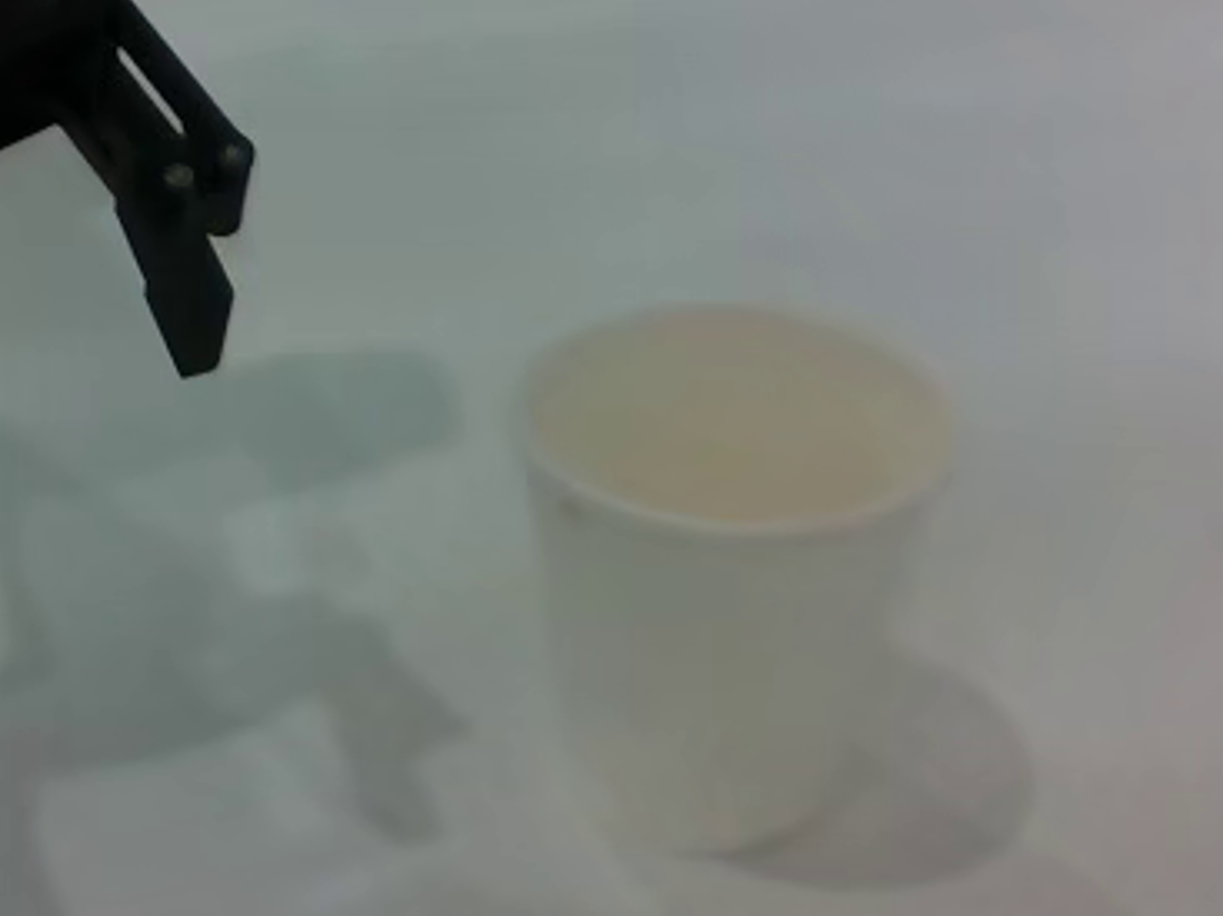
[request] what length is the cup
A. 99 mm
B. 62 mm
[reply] A
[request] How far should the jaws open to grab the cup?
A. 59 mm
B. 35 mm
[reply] A
